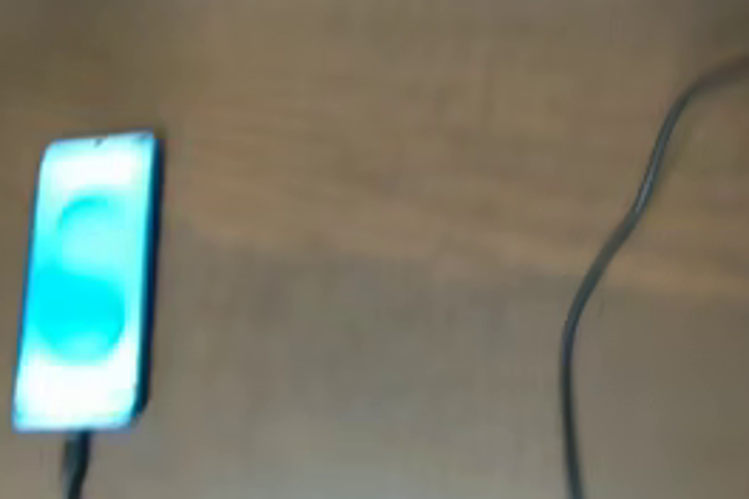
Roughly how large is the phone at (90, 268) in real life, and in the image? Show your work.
Actual span: about 16.1 cm
Opposite edges: (76, 429), (102, 138)
Span in the image = sqrt((102 - 76)^2 + (429 - 138)^2) = 292 px
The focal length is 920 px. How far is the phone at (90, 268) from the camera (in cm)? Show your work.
Distance = focal length * actual span / span in the image = 920 * 16.1 / 292 = 50.7 cm
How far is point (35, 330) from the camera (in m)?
0.50
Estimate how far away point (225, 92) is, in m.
0.53
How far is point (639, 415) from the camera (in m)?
0.43
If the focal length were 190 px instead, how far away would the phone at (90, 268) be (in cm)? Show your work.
Distance = focal length * actual span / span in the image = 190 * 16.1 / 292 = 10.5 cm
